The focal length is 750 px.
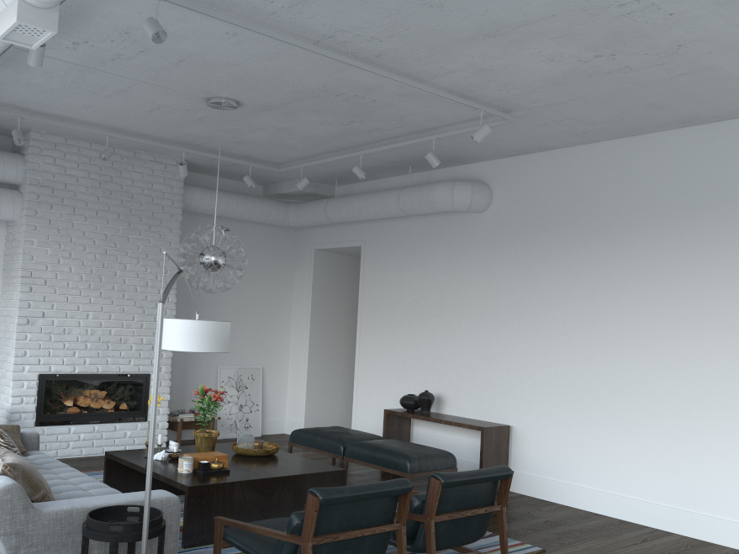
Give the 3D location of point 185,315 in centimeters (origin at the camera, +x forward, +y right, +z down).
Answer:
(892, -221, 46)

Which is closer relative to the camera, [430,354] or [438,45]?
[438,45]

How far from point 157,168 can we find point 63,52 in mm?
3079

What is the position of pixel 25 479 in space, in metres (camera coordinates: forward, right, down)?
(3.72, -1.73, 1.02)

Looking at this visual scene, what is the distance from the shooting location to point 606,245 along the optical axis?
6516 mm

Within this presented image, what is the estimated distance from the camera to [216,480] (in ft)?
16.2

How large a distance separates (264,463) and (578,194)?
363 cm

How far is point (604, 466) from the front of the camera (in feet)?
20.8

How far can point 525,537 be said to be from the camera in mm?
5469

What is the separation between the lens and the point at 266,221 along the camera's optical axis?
9.24m

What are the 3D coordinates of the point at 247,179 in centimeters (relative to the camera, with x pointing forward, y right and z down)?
(801, -131, -105)

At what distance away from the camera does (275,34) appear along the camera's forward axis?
14.3 ft

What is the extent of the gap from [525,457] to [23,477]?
15.1 ft

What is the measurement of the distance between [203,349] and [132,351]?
358 cm

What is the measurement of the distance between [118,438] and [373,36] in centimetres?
524

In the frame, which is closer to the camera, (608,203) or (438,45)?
(438,45)

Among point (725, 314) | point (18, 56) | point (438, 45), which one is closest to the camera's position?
point (438, 45)

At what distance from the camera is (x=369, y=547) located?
3.86 meters

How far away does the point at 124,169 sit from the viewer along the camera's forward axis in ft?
25.7

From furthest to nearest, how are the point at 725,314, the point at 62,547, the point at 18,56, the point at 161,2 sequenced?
1. the point at 725,314
2. the point at 18,56
3. the point at 161,2
4. the point at 62,547

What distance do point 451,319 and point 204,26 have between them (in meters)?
4.27

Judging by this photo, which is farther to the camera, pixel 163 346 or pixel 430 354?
pixel 430 354

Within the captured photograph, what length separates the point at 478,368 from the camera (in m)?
7.47
